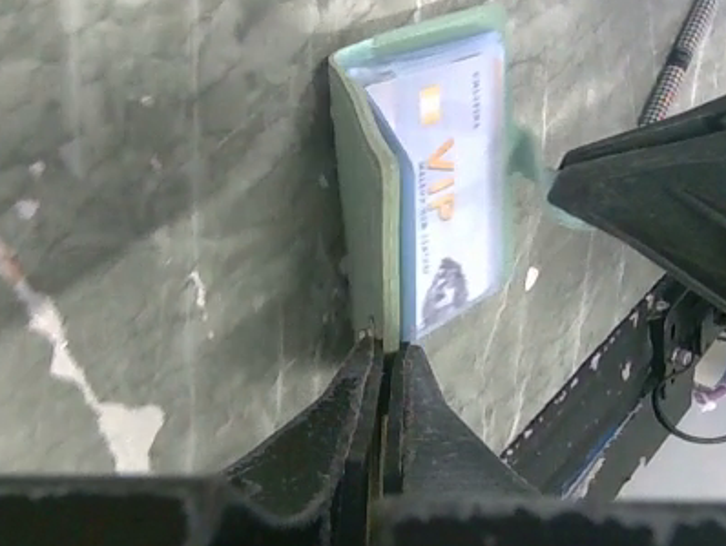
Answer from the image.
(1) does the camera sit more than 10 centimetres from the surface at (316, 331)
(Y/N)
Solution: Y
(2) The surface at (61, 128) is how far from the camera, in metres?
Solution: Around 0.159 metres
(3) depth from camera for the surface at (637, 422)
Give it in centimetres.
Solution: Around 41.1 centimetres
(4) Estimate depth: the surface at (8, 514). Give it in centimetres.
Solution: Around 3.4 centimetres
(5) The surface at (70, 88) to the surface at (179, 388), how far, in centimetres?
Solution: Around 8.1 centimetres
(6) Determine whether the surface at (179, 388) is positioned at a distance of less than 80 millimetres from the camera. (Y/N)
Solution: N
